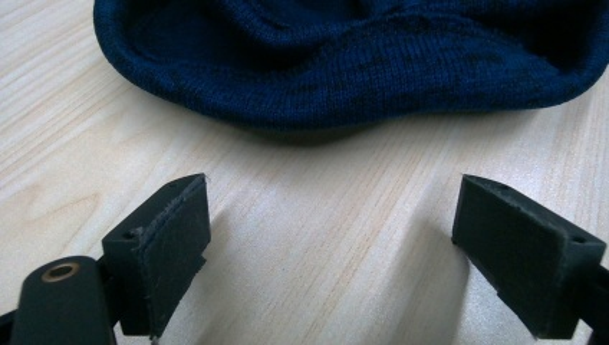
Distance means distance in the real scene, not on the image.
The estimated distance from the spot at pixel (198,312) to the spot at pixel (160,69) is 8cm.
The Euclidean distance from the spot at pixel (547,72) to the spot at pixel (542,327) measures 8cm.
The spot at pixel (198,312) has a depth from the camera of 10cm.
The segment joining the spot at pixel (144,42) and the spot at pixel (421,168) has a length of 13cm.
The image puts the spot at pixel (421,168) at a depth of 12cm.
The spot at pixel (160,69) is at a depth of 11cm.
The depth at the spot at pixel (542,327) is 7cm.
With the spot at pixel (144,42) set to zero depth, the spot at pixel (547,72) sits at -3cm.
